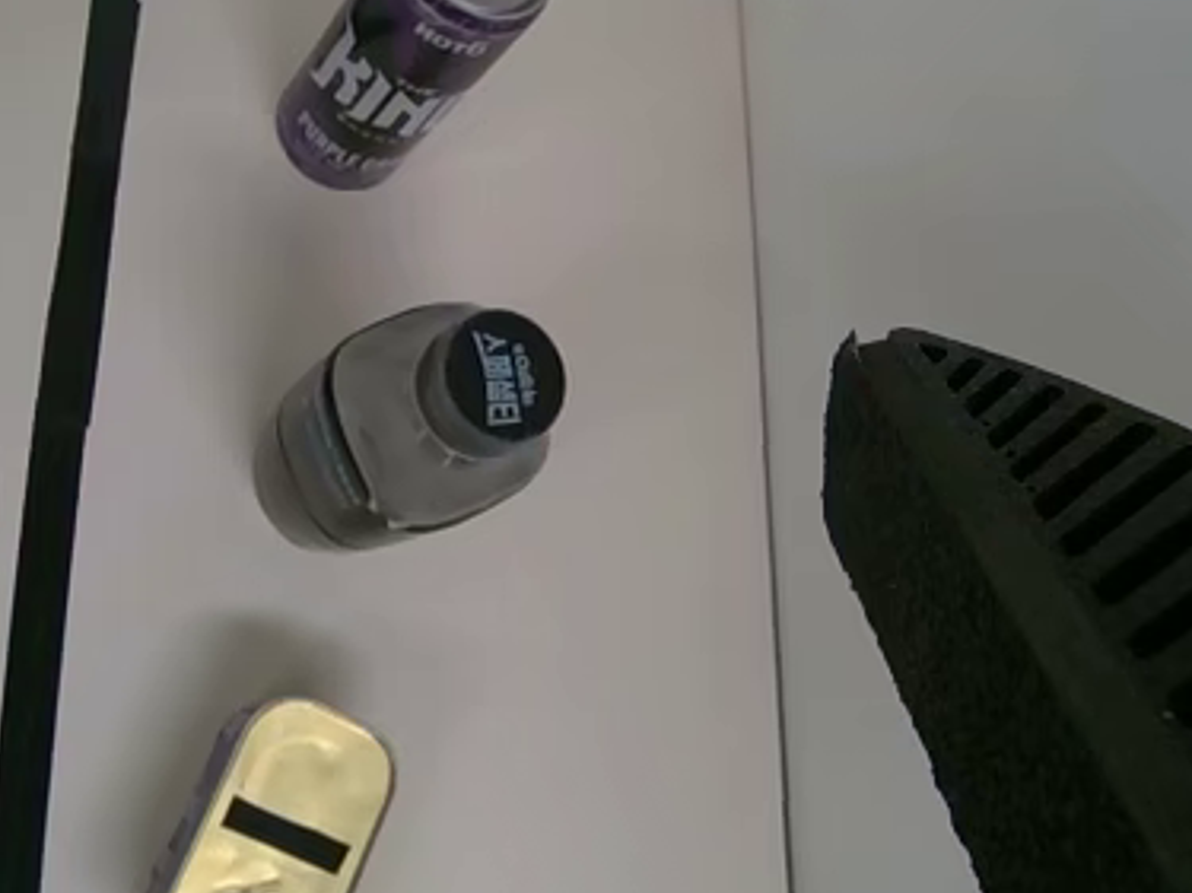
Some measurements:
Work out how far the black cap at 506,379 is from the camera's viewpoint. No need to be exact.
Roughly 35 centimetres.

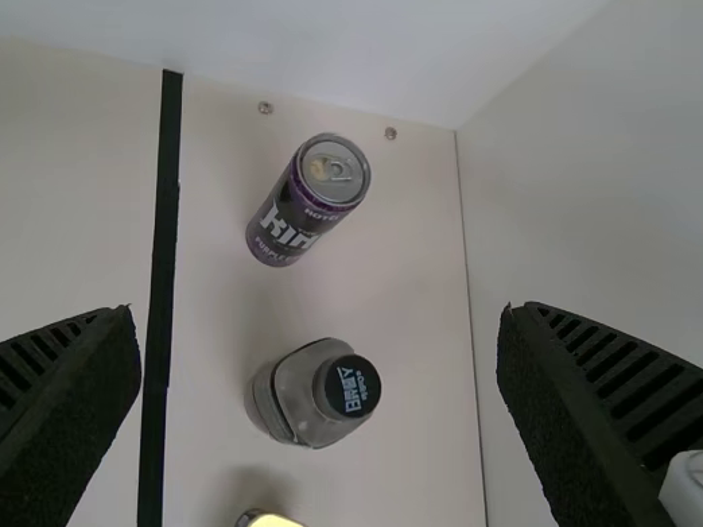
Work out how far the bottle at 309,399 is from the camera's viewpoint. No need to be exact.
Roughly 33 centimetres.

